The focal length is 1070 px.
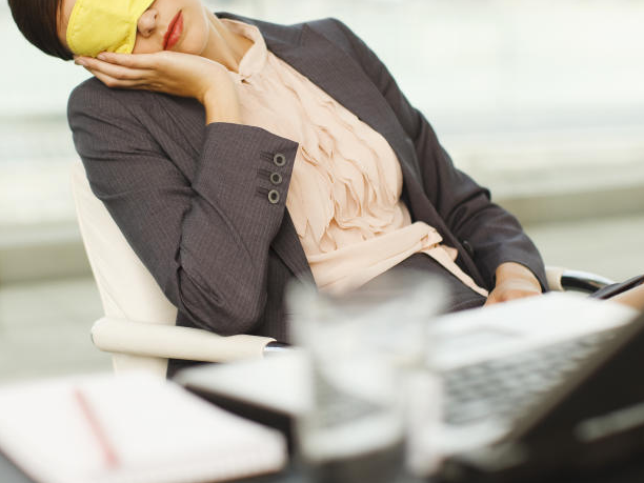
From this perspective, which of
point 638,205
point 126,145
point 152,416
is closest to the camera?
point 152,416

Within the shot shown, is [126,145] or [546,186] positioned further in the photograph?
[546,186]

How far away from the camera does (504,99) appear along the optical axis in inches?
141

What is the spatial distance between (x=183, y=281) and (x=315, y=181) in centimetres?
40

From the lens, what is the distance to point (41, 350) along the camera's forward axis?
115 inches

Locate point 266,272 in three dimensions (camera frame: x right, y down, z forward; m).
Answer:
(-0.09, 0.05, 1.79)

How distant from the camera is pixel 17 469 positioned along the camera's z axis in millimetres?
756

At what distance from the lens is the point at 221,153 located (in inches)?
68.9

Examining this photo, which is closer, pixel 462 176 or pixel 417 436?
pixel 417 436

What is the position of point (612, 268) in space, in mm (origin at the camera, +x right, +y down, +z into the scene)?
(1018, 95, 3795)

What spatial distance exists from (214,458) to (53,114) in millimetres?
2234

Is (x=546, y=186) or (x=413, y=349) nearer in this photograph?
(x=413, y=349)

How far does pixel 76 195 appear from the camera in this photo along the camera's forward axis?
6.19ft

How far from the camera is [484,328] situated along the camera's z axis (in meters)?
0.95

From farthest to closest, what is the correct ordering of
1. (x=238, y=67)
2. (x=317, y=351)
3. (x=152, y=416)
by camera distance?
(x=238, y=67) → (x=152, y=416) → (x=317, y=351)

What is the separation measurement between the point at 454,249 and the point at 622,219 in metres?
2.00

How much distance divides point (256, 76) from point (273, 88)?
0.04 meters

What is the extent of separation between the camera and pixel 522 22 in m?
3.57

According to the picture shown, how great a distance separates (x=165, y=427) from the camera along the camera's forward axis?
758 millimetres

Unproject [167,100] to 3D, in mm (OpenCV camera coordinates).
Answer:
(-276, -253, 1901)

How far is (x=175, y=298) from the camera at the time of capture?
1703mm

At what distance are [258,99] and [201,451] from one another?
1.40 metres

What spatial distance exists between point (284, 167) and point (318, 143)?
28cm
